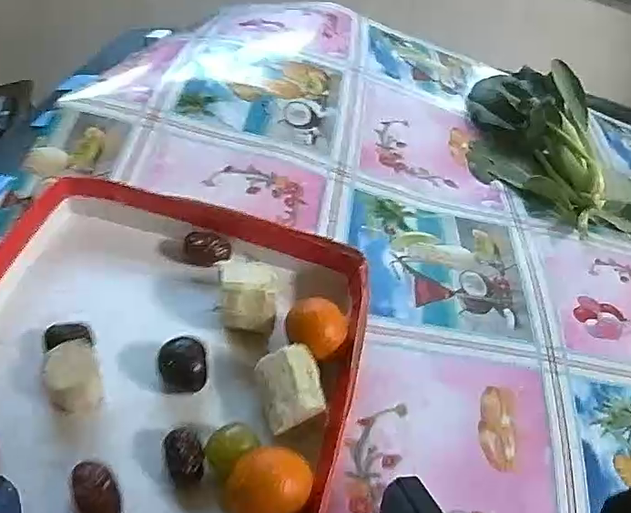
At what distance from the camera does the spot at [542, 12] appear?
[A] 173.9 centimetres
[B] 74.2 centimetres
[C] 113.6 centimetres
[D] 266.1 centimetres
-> C
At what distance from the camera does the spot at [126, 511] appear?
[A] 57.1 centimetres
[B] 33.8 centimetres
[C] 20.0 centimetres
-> C
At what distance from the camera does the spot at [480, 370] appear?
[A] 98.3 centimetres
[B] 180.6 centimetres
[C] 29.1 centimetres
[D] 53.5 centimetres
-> C
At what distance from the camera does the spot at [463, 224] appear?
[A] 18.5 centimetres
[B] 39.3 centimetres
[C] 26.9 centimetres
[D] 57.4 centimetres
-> B
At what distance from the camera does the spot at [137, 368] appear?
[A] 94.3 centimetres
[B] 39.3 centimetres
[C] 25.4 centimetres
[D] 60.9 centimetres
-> C
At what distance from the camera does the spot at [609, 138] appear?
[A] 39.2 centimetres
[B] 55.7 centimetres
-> B
